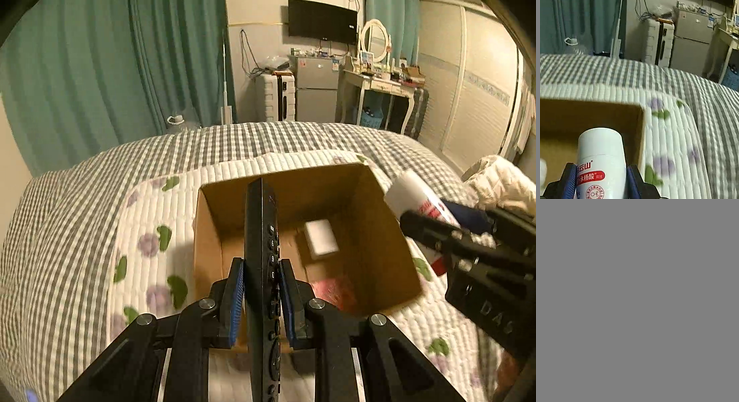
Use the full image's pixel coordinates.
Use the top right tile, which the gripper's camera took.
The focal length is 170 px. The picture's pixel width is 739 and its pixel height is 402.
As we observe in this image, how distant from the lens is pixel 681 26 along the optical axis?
164.0cm

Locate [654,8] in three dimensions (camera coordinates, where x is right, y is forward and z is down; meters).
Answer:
(0.234, 1.878, -1.087)

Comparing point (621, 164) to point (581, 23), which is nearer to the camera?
point (621, 164)

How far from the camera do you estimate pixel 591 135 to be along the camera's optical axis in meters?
0.12

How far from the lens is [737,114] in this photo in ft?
1.36

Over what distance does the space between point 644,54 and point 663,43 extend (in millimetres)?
253

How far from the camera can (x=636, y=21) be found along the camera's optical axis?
199.7cm

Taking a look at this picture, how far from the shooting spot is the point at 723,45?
184.7cm

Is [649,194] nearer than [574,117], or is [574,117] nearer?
[649,194]

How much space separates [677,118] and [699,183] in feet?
0.55

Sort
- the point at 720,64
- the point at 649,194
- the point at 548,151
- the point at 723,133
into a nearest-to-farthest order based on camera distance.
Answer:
the point at 649,194, the point at 548,151, the point at 723,133, the point at 720,64

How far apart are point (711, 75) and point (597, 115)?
2.23m

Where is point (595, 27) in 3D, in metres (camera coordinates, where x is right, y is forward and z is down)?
(-0.523, 2.039, -0.935)

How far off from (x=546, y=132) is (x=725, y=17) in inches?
87.14

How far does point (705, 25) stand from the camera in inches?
64.58

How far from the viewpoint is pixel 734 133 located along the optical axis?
0.36m

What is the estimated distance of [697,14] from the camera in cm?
157.8
